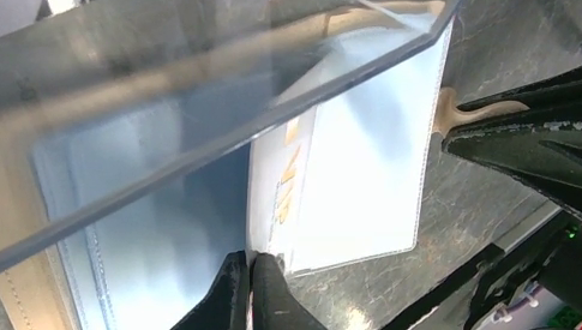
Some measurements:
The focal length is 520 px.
Comparing the point at x=265, y=117 with the point at x=457, y=190, the nearer to the camera is the point at x=265, y=117.
Relative to the camera, the point at x=129, y=249 sits at a depth of 15 centimetres.
Between the point at x=259, y=109 and the point at x=215, y=301, the greater distance from the camera belongs to the point at x=259, y=109.
The depth of the point at x=348, y=329 exceeds that of the point at x=90, y=107 by 18 centimetres.
The distance of the point at x=265, y=117 from the point at x=457, y=190 is about 17 centimetres.
The vector from the point at x=348, y=329 to the point at x=129, y=249 has a length of 18 centimetres.
